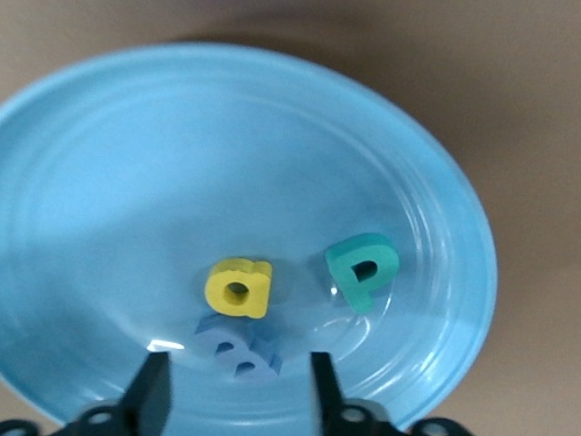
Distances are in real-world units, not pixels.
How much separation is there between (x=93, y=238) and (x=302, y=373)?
0.107 m

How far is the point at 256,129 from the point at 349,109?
0.031 meters

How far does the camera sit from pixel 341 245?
0.169m

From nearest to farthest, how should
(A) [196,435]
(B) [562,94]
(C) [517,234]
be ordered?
(B) [562,94]
(C) [517,234]
(A) [196,435]

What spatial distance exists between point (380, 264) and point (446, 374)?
5.5 centimetres

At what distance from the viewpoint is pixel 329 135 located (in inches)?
5.64

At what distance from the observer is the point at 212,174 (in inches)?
6.10

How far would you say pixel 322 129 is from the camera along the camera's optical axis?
0.466ft

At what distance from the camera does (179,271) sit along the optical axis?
176 millimetres

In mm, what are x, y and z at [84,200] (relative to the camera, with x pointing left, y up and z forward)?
(74, 6, 158)

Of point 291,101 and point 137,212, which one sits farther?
point 137,212

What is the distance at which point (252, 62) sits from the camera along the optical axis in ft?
0.387

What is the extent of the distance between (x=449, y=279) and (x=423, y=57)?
7.8cm

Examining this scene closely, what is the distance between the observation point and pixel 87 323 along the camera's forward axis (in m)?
0.186

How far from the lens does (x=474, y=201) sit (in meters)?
0.140

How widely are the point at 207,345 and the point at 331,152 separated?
0.103 metres

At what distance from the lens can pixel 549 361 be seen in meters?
0.213

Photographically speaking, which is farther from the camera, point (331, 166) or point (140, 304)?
point (140, 304)

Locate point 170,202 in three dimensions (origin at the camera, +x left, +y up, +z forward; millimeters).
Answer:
(44, 5, 161)

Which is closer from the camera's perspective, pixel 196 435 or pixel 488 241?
pixel 488 241

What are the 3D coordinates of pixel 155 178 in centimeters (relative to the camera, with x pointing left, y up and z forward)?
(4.8, 1.4, 15.5)

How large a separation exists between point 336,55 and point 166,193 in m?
0.075

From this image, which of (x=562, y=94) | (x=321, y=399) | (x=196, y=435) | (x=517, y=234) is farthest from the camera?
(x=196, y=435)
